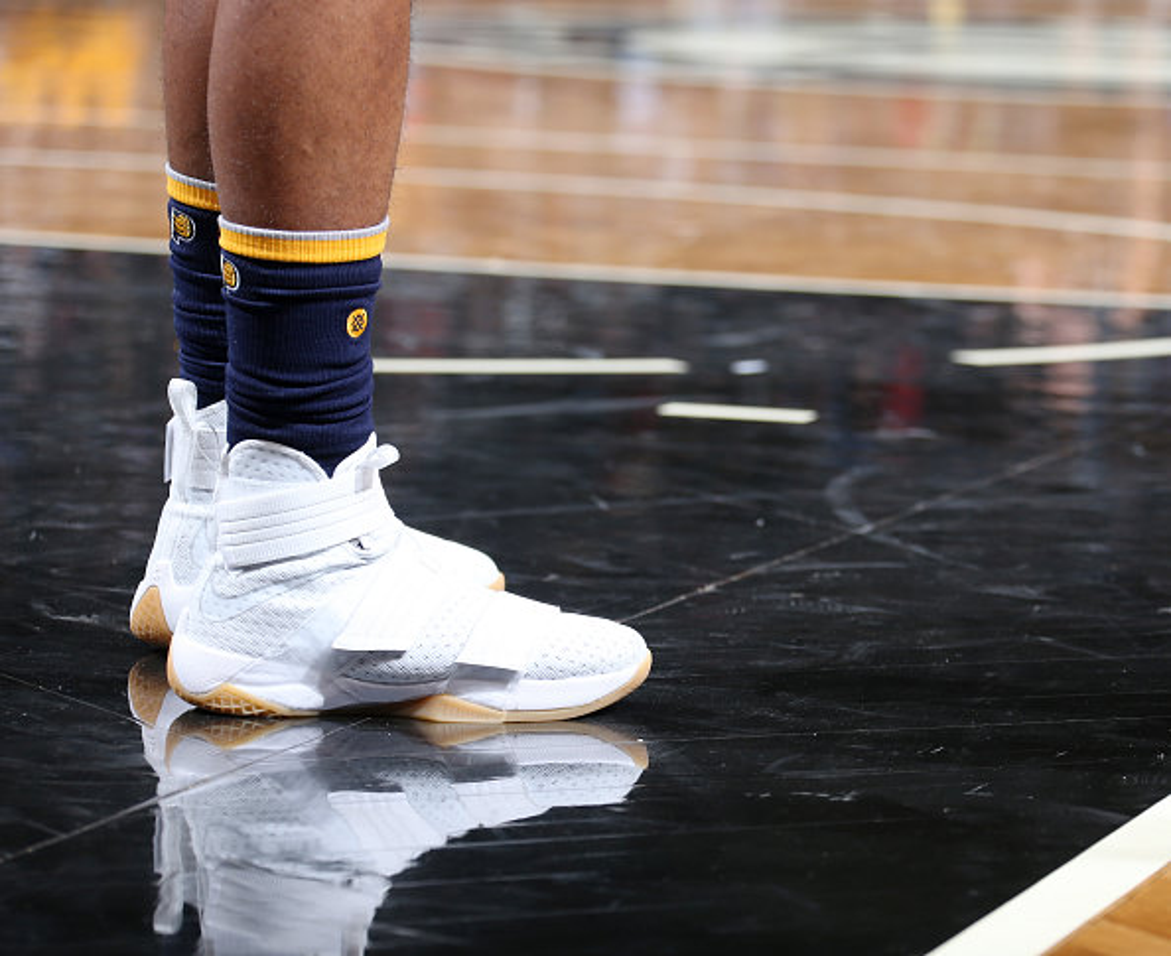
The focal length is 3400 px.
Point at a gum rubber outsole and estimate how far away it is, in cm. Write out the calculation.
Location: (409, 706)
Endpoints: (172, 686), (637, 686)
Span in the image = 637 − 172 = 465 px
True span ≈ 32.4 cm
Depth = focal length × true span ÷ span in the image = 3400 × 32.4 ÷ 465 = 236.9 cm
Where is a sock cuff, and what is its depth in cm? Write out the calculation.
Location: (304, 243)
Endpoints: (219, 241), (385, 245)
Span in the image = √((385 − 219)² + (245 − 241)²) = 166 px
True span ≈ 11.2 cm
Depth = focal length × true span ÷ span in the image = 3400 × 11.2 ÷ 166 = 229.4 cm
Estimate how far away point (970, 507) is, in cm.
307.8
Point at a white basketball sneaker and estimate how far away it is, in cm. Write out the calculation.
Location: (373, 614)
Endpoints: (211, 562), (633, 688)
Span in the image = √((633 − 211)² + (688 − 562)²) = 440 px
True span ≈ 30.4 cm
Depth = focal length × true span ÷ span in the image = 3400 × 30.4 ÷ 440 = 234.9 cm
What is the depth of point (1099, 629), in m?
2.63
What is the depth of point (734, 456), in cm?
331.3
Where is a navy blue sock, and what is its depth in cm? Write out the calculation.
Location: (300, 341)
Endpoints: (286, 233), (326, 472)
Span in the image = √((326 − 286)² + (472 − 233)²) = 242 px
True span ≈ 16.5 cm
Depth = focal length × true span ÷ span in the image = 3400 × 16.5 ÷ 242 = 231.8 cm
